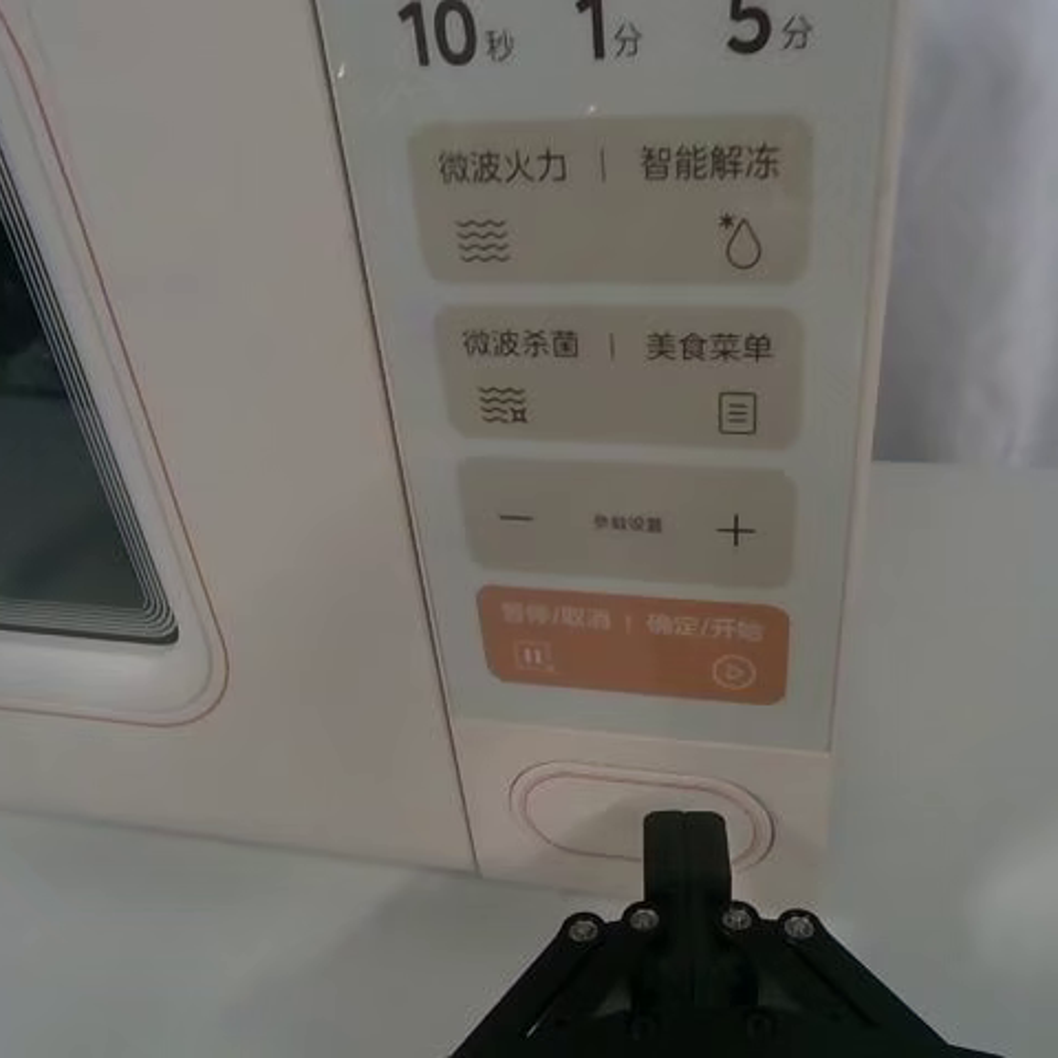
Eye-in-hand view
Measured from the camera, the large cream pill-shaped button at pixel (585,810) is 189 mm away.
The physical length of the orange rectangular button at pixel (673,649) comes to roughly 58 mm.
The camera is separated from the orange rectangular button at pixel (673,649) by 162 mm.
